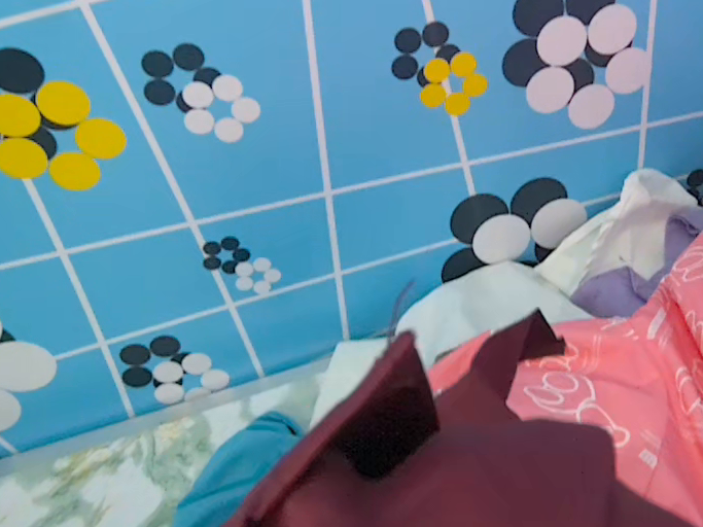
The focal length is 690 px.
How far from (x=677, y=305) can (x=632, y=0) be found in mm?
222

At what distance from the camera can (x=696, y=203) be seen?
0.587 meters

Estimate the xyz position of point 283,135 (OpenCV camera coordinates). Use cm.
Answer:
(-4.8, -9.5, 54.6)

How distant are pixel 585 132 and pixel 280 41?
26.7cm

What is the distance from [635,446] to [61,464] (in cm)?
49.2

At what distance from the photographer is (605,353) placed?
393 mm

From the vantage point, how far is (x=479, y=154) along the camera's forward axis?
573 millimetres

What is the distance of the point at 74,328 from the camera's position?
65.5 centimetres

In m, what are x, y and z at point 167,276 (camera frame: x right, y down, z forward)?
(-0.145, 0.005, 0.628)

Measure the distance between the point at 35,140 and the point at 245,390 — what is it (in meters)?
0.263

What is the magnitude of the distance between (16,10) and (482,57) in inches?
12.40

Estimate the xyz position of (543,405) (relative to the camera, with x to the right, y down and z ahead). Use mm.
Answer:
(108, 71, 379)

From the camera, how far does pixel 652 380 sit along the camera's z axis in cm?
38.3

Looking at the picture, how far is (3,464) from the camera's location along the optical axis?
0.684 metres

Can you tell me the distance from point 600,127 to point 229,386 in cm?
39.4

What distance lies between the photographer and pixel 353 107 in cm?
53.4

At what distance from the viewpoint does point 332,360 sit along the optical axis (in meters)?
0.639

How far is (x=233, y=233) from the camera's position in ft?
1.984
